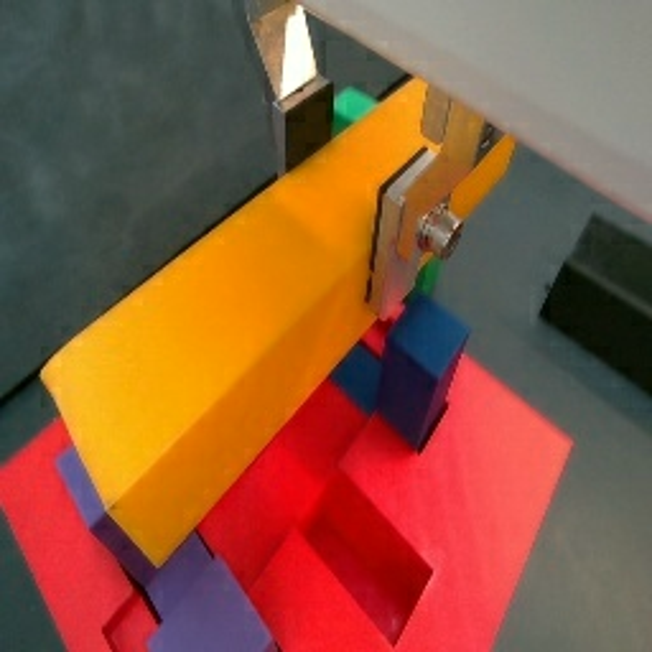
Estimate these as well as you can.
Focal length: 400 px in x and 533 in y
(1) Between the spot at (368, 263) and the spot at (622, 538), which is further from where the shot was taken?
Solution: The spot at (622, 538)
(2) Figure out whether the spot at (594, 505) or the spot at (98, 311) is nearer the camera.
Solution: The spot at (594, 505)
(3) For this photo, is the spot at (182, 566) or the spot at (421, 215) closer to the camera?
Solution: The spot at (421, 215)
(4) Camera distance of the spot at (187, 108)? Answer in inches.
Solution: Approximately 14.8 inches
(5) I need the actual distance from the spot at (421, 215) to the spot at (368, 263), not the on-screen one. Answer in inches.
Solution: Approximately 0.8 inches
